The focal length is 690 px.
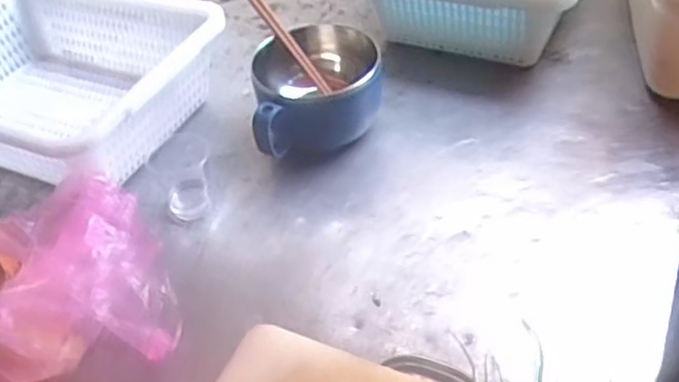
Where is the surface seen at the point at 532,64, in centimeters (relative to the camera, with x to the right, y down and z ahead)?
(25.8, -16.8, 92.1)

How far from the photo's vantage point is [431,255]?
0.679 m

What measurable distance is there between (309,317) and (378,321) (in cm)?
6.4

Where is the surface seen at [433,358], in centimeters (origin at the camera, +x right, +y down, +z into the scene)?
(8.1, 14.5, 59.3)

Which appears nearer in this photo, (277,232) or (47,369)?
(47,369)

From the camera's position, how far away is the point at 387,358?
23.28 inches

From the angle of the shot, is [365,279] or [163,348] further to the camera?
[365,279]

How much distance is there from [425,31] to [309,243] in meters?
0.373

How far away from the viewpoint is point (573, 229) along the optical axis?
2.315ft

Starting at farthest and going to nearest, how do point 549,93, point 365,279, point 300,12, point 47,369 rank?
point 300,12 → point 549,93 → point 365,279 → point 47,369

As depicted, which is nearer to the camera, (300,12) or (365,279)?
(365,279)

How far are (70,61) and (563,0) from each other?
689 millimetres

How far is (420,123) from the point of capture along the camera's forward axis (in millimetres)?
830

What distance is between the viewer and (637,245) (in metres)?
0.689

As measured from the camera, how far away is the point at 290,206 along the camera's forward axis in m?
0.754

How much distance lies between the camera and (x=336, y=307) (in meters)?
0.638

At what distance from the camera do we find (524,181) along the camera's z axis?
29.47 inches

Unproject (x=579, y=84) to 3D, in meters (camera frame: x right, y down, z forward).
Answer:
(0.302, -0.133, 0.869)

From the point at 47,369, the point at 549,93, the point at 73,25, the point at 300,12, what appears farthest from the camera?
the point at 300,12

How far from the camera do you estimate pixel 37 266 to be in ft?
1.933

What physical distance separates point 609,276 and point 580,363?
95 mm

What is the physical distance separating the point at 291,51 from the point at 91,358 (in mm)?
411

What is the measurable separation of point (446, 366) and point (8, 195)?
0.557 meters
